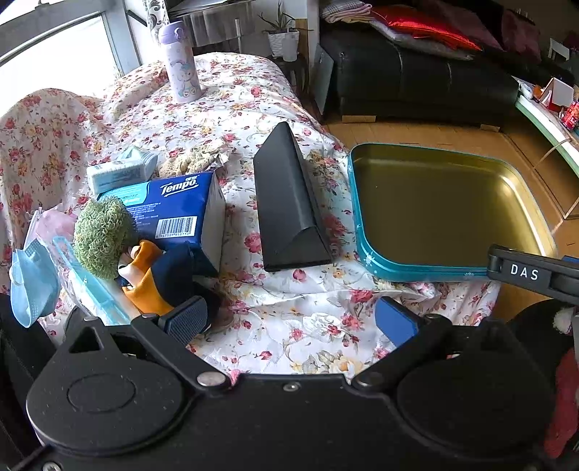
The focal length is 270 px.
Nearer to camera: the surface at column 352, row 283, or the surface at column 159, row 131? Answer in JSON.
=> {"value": "surface at column 352, row 283"}
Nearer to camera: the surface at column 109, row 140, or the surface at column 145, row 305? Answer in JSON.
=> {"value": "surface at column 145, row 305"}
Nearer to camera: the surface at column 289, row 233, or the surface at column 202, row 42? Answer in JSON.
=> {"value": "surface at column 289, row 233"}
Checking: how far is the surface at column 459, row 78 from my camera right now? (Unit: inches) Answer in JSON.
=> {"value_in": 32.5}
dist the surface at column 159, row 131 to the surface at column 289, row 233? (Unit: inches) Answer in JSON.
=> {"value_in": 14.5}
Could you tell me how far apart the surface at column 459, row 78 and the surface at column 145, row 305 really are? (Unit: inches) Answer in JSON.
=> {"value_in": 49.6}
